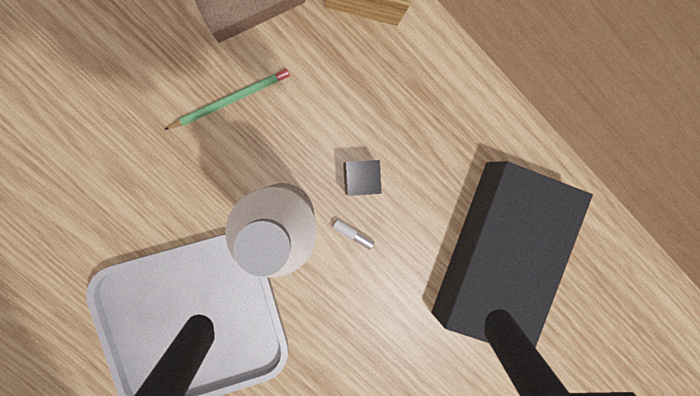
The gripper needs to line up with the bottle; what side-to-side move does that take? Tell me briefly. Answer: Around 4.3 cm left.
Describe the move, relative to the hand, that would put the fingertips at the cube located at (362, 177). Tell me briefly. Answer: That's 1.4 cm right, 0.3 cm up and 24.8 cm forward.
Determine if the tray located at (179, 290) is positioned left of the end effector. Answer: yep
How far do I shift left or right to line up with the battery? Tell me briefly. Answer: About 0.6 cm right.
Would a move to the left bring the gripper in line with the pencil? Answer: yep
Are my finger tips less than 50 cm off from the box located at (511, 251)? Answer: yep
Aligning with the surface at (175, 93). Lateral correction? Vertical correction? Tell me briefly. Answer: 16.1 cm left and 7.8 cm up in the tool frame.
